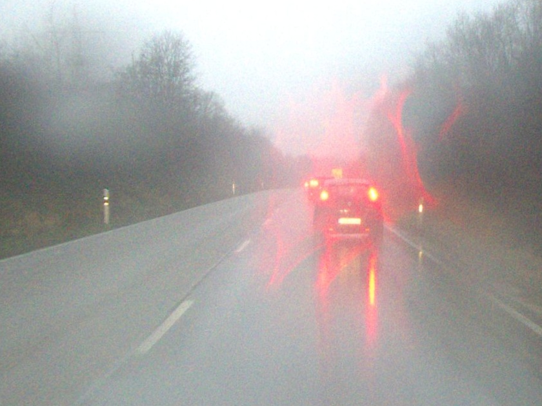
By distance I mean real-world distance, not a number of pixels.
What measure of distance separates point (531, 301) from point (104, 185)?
19.6 metres

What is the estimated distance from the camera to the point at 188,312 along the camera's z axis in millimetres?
11872

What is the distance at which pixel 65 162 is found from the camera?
43261mm

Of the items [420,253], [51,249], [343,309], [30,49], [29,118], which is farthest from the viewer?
[30,49]

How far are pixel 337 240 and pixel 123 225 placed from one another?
9.24m

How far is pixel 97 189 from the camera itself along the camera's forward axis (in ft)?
102

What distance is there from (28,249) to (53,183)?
71.9ft

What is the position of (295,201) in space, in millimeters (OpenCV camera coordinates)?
(1360, -90, 57062)

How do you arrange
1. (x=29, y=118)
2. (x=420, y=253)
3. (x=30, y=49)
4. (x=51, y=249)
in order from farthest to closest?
(x=30, y=49)
(x=29, y=118)
(x=420, y=253)
(x=51, y=249)

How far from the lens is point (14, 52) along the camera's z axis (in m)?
40.8

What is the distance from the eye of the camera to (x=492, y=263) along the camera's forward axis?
1853cm

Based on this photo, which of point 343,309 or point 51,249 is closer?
point 51,249

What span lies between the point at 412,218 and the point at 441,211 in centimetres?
88

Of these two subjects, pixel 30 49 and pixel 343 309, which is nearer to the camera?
pixel 343 309

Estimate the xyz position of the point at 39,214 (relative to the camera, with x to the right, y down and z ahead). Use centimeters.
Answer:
(-706, 32, 3246)

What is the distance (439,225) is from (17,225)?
12.2 metres

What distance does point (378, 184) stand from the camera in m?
23.9

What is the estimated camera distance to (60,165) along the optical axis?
142 ft

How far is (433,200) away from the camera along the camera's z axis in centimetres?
3071

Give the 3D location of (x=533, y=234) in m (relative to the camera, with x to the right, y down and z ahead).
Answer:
(8.57, 0.97, 33.63)

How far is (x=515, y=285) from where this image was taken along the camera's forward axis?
1507 cm

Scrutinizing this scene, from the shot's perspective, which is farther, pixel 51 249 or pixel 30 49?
pixel 30 49

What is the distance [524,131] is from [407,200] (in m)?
5.22
